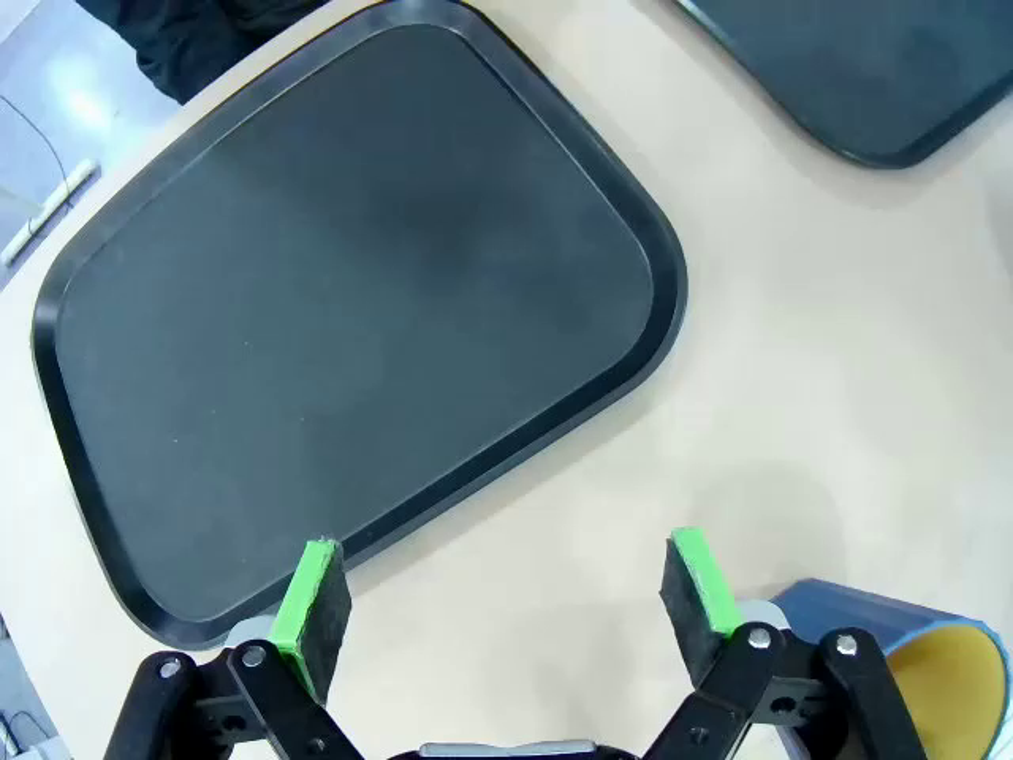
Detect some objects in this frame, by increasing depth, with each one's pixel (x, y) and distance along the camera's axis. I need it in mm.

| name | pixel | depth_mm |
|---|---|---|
| black serving tray | [877, 83] | 252 |
| black serving tray | [398, 265] | 267 |

